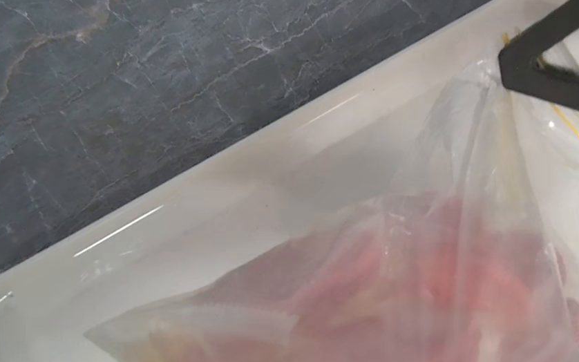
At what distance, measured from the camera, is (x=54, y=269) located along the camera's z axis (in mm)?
279

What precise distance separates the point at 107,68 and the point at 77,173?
6.5cm

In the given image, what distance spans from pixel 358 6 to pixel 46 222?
0.739ft

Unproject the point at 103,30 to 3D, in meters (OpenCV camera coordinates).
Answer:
(-0.112, -0.090, 0.342)

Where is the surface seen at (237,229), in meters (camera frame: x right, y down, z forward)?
(-0.026, 0.026, 0.282)

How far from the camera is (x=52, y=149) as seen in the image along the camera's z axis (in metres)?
0.322

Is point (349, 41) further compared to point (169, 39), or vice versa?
point (169, 39)

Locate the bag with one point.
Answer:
(492,234)

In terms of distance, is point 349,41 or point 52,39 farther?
point 52,39

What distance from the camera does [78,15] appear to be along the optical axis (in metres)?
0.348

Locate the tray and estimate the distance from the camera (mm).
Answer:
[27,361], 280 mm

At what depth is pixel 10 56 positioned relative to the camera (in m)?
0.346

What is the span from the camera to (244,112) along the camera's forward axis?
308 mm

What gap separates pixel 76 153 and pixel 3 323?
3.69 inches

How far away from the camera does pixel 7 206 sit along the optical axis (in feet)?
1.038

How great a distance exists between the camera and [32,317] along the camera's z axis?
0.285m

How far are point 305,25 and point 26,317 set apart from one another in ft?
0.726

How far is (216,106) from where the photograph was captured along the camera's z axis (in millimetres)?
313
